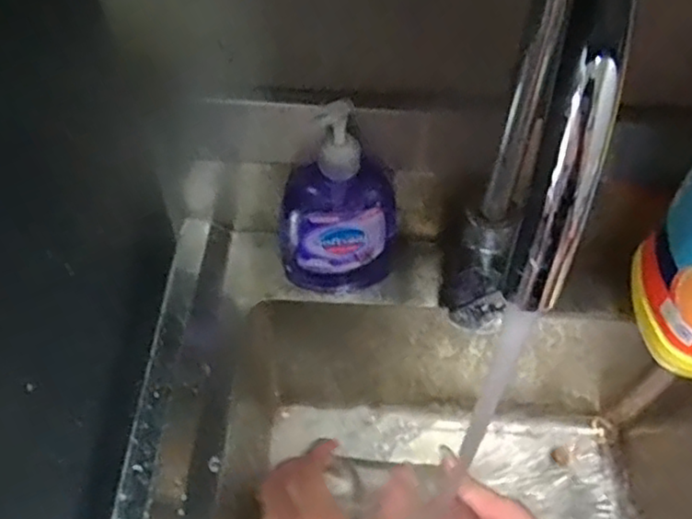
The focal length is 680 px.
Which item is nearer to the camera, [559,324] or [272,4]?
[272,4]

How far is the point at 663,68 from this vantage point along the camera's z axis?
502 mm

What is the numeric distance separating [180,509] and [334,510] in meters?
0.150

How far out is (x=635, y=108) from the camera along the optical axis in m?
0.532

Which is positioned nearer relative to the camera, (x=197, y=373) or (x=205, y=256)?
(x=197, y=373)

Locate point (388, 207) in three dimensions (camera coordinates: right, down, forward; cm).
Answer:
(3.5, -4.2, 55.0)

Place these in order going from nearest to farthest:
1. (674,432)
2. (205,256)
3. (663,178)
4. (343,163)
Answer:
(343,163) → (663,178) → (205,256) → (674,432)

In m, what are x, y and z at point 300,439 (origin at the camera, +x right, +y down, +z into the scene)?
(-0.052, 0.207, 0.778)

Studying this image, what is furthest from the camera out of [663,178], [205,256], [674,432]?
[674,432]

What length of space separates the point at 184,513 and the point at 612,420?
0.517m

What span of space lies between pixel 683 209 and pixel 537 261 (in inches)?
11.48

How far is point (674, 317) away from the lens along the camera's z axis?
0.513m

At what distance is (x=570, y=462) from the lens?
30.93 inches

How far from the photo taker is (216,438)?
0.551 metres

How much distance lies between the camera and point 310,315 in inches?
25.18

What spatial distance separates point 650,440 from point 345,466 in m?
0.478

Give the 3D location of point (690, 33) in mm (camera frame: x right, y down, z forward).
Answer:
(244, -160, 478)

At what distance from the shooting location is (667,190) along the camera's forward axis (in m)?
0.551

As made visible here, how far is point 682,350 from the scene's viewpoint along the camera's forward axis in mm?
519

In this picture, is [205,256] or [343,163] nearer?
[343,163]

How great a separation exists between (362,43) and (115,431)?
361 mm

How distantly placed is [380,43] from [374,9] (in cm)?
2.6

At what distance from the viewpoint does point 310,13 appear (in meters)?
0.534
